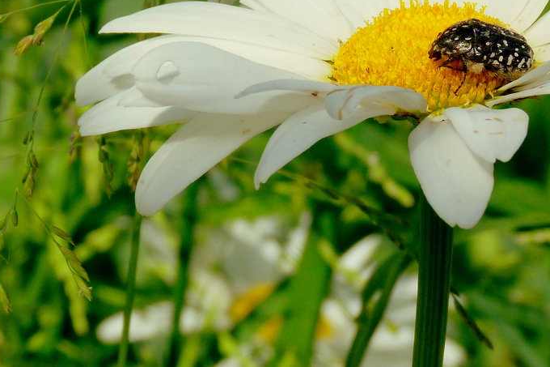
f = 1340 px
How far off is the flower stalk @ <431, 288> from whoever took this picture?
Around 0.119 meters.
From this vantage point, how far off is the flower disc floret @ <409, 54>?
Around 0.135 meters.
So how far away from us is the white petal @ <128, 56> in this picture?
Around 0.127 meters.
In this picture, how far from the camera is the daisy flower @ <426, 44>?
Around 0.136 meters.
